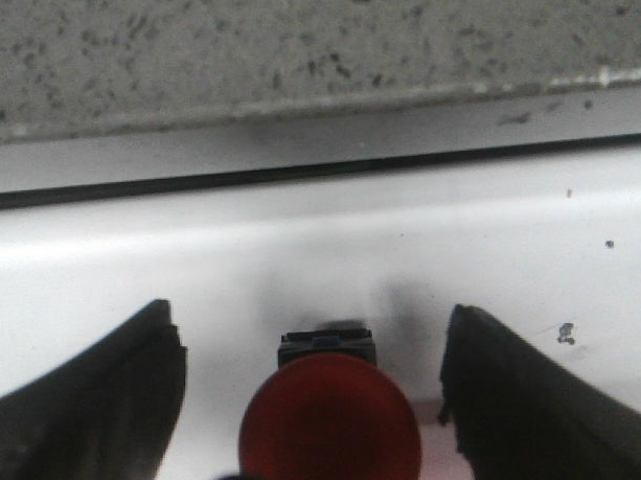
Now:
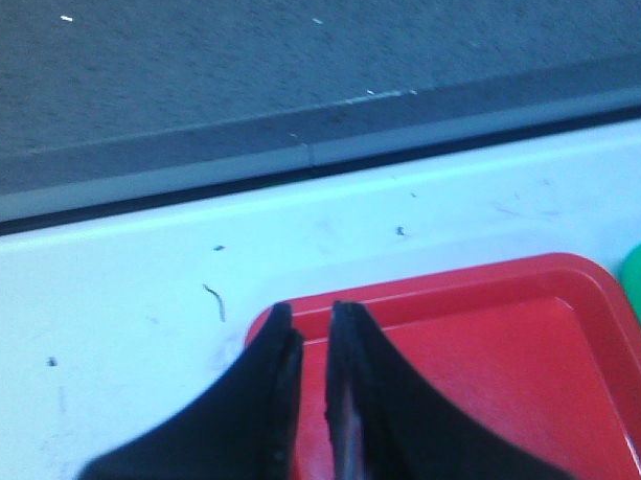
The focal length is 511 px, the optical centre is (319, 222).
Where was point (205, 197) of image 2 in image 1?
[121, 194]
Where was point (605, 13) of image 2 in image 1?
out of view
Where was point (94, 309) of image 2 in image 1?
out of view
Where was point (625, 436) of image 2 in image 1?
out of view
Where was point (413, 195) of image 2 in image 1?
[613, 243]
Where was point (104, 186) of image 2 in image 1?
out of view
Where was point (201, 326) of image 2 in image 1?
out of view
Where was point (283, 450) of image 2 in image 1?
on the gripper
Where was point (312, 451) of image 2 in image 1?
out of view
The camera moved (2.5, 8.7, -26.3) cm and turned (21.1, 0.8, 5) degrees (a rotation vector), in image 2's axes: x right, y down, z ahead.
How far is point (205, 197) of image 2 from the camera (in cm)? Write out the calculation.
Same point in image 1: (121, 194)
Lens distortion: small
Corrected for the turn = (121, 194) rotated by (-21.1, -0.8, -5) degrees = (108, 407)
Parallax in y = 407 - 197 = 210 px
Pixels from centre = 407 - 222 = 185 px
Depth = (focal length × move down - pixels from centre × move ahead) / parallax = (511 × 8.7 - 185 × (-26.3)) / 210 = (4445.7 - (-4865.5)) / 210 = 9311.2 / 210 = 44.3 cm
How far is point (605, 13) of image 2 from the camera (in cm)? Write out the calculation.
Same point in image 1: out of view, so can't triangulate
Estimated depth ≈ 38.5 cm
